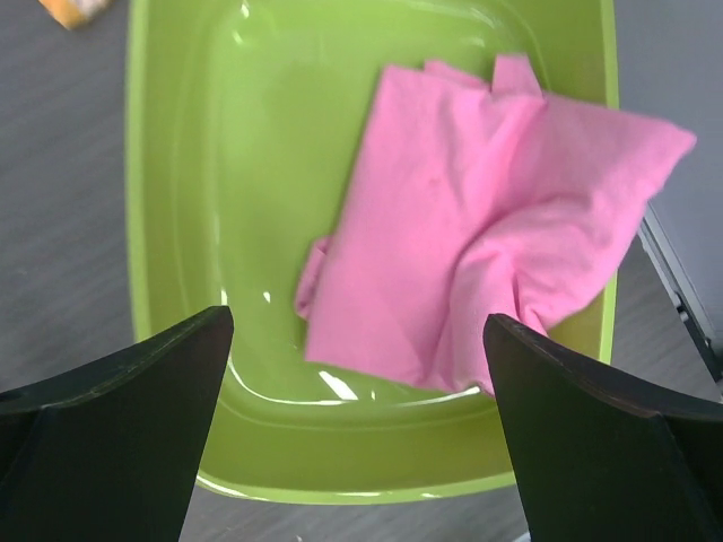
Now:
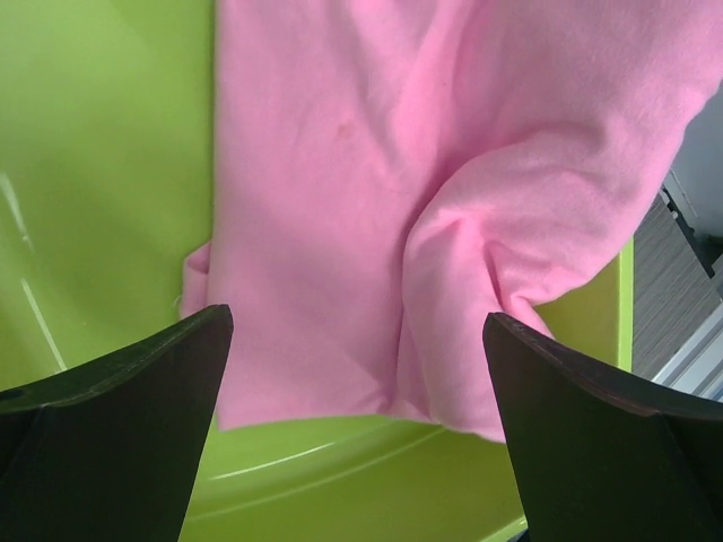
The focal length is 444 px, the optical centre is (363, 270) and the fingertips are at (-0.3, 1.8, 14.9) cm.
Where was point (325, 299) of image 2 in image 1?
[397, 289]
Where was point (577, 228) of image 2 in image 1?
[574, 263]
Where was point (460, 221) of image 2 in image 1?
[498, 253]
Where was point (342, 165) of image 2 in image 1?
[428, 204]
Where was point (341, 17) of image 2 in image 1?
[446, 115]
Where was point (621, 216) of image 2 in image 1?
[602, 256]
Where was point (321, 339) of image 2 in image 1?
[388, 317]
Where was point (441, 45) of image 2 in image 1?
[504, 141]
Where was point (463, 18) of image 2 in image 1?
[521, 128]
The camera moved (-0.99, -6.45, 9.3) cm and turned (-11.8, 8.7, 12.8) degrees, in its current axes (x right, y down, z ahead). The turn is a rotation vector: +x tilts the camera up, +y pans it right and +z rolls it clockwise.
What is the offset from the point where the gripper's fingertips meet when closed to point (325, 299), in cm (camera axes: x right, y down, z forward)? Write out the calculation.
Match in image 1: (397, 289)
Lens distortion: small
Without the rotation = (397, 289) rotated by (11.8, -8.7, -12.8) degrees = (323, 197)
Disparity in y = 197 - 299 = -102 px
Pixels from centre = 197 - 270 = -73 px
Depth = (focal length · move down - pixels from centre · move ahead) / disparity = (444 · (-6.45) - (-73) · 9.3) / (-102) = (-2863.8 - (-678.9)) / (-102) = -2184.9 / (-102) = 21.4 cm
Right of the camera = (x - centre x) · depth / focal length = (325 - 363) · 21.4 / 444 = -1.8 cm
Down from the camera = (y - centre y) · depth / focal length = (299 - 270) · 21.4 / 444 = 1.4 cm
From the fingertips = (right, down, depth) - fingertips = (-1.8, 1.4, 21.4) - (-0.3, 1.8, 14.9) = (-1.5, -0.4, 6.5) cm
Would closing now pinch that exact spot? no
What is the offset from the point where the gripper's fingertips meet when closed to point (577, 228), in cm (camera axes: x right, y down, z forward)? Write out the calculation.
Match in image 1: (574, 263)
Lens distortion: small
Without the rotation = (574, 263) rotated by (11.8, -8.7, -12.8) degrees = (486, 135)
Disparity in y = 135 - 228 = -93 px
Pixels from centre = 135 - 270 = -135 px
Depth = (focal length · move down - pixels from centre · move ahead) / disparity = (444 · (-6.45) - (-135) · 9.3) / (-93) = (-2863.8 - (-1255.5)) / (-93) = -1608.3 / (-93) = 17.3 cm
Right of the camera = (x - centre x) · depth / focal length = (577 - 363) · 17.3 / 444 = 8.3 cm
Down from the camera = (y - centre y) · depth / focal length = (228 - 270) · 17.3 / 444 = -1.6 cm
From the fingertips = (right, down, depth) - fingertips = (8.3, -1.6, 17.3) - (-0.3, 1.8, 14.9) = (8.6, -3.4, 2.4) cm
Would closing now pinch that exact spot? no
